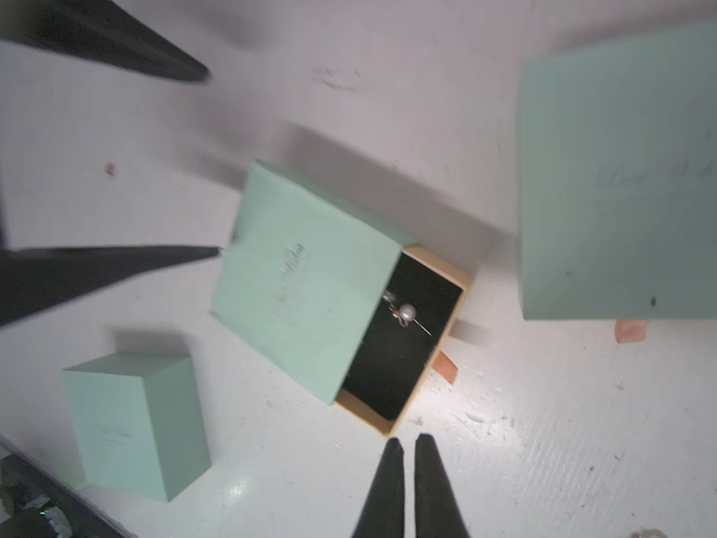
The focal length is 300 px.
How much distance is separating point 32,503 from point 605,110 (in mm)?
589

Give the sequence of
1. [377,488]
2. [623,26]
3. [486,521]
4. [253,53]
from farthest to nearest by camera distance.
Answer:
[253,53] → [486,521] → [623,26] → [377,488]

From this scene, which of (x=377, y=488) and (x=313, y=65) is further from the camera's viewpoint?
(x=313, y=65)

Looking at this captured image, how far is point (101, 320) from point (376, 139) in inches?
11.02

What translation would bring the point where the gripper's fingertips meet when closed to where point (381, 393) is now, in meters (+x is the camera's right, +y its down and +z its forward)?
(0.003, 0.017, 0.088)

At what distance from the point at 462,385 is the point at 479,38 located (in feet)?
0.556

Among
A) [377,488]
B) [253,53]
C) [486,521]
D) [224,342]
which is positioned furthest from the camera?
[224,342]

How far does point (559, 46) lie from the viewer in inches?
5.32

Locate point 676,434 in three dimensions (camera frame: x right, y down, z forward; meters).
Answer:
(0.153, 0.074, 0.132)

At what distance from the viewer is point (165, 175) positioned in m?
0.230

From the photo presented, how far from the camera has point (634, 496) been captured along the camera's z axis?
14.1 centimetres

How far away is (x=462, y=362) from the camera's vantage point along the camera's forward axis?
166 mm

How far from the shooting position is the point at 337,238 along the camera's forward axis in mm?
144

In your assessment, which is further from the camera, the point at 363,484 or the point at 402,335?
the point at 363,484

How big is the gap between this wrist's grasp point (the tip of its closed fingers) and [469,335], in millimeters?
89

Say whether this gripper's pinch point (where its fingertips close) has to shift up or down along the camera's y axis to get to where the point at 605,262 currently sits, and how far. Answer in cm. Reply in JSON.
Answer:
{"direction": "up", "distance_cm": 5.5}

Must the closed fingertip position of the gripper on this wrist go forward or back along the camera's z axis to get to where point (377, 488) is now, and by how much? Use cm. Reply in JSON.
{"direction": "back", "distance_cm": 2.3}

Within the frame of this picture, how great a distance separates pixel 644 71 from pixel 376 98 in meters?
0.115

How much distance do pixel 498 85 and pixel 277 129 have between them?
0.128 m

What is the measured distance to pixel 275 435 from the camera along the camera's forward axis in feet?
0.725

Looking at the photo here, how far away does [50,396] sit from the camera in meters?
0.325

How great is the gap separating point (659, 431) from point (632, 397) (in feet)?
0.063

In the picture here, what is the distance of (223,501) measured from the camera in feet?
0.813

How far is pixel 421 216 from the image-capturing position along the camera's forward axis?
0.166 meters

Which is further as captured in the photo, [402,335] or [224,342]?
[224,342]

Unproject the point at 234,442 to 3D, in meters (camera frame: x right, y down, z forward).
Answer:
(-0.095, 0.126, 0.237)

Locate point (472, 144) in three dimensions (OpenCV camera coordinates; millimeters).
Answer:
(59, -60, 153)
